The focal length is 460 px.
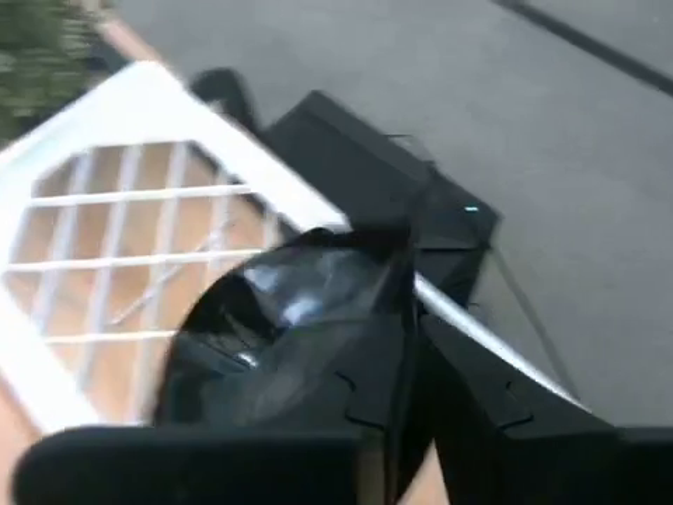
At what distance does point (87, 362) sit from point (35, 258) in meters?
0.062

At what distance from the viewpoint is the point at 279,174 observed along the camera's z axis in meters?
0.217

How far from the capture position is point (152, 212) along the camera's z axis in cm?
22.5

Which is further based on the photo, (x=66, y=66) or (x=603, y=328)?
(x=603, y=328)

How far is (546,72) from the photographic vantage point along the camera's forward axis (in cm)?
155.4

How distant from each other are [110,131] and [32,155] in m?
0.038

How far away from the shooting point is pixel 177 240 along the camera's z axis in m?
0.217

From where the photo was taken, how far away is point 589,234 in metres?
1.259

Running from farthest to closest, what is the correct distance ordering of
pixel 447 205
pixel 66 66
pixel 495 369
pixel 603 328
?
pixel 603 328
pixel 447 205
pixel 66 66
pixel 495 369

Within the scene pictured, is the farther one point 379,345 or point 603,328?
point 603,328

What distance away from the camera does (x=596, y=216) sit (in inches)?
50.56

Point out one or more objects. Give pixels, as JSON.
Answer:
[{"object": "rounded glossy black plate", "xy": [286, 326]}]

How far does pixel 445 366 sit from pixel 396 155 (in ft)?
2.574

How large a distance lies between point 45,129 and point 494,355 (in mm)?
255

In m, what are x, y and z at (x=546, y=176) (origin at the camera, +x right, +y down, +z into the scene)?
(0.648, -0.236, 1.368)

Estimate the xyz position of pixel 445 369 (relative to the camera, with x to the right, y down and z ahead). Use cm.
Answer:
(2.0, 2.1, 8.2)

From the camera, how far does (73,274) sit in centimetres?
21.4

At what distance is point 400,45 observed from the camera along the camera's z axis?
170.2 cm
